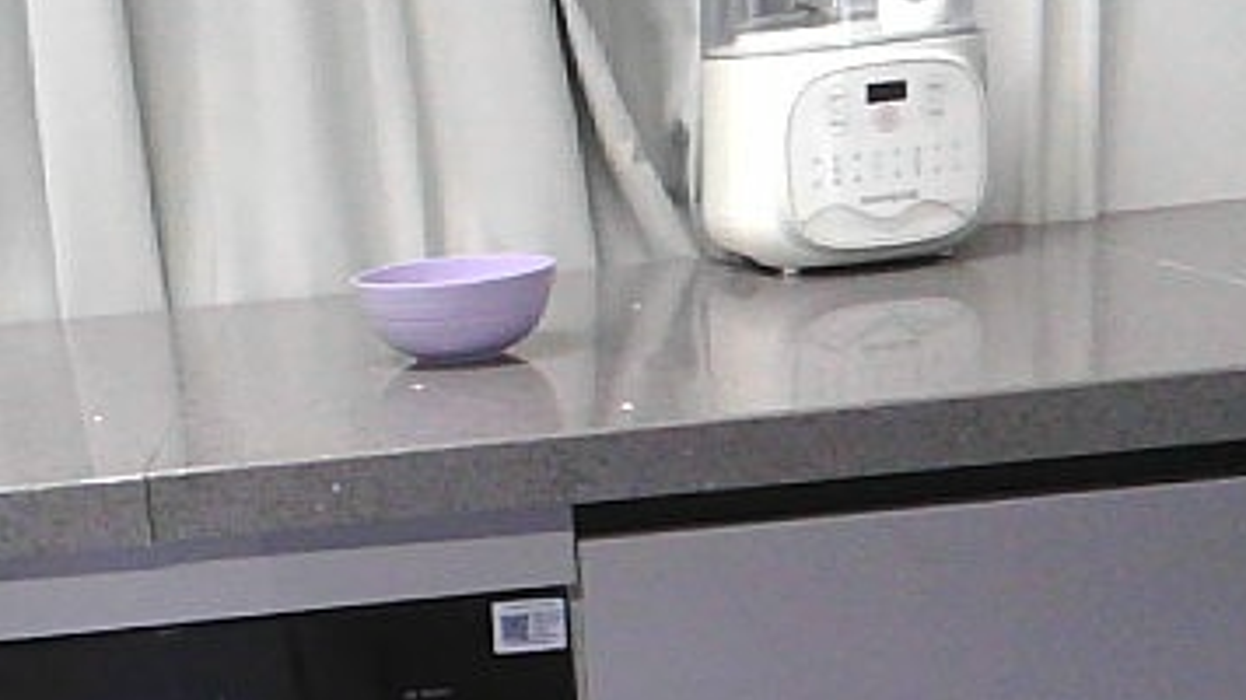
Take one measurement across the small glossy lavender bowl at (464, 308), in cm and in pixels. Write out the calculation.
Actual size ≈ 11.3 cm
Edges: (368, 315), (542, 303)
Size in pixels = √((542 - 368)² + (315 - 303)²) = 174 px
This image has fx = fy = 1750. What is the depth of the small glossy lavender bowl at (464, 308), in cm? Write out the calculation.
Depth = focal length · actual size / size in pixels = 1750 · 11.3 / 174 = 113.6 cm
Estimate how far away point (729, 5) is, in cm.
148.1
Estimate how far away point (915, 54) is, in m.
1.300
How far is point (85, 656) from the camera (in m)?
0.982
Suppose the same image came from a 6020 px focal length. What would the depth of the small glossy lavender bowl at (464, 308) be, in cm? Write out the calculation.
Depth = focal length · actual size / size in pixels = 6020 · 11.3 / 174 = 391.0 cm
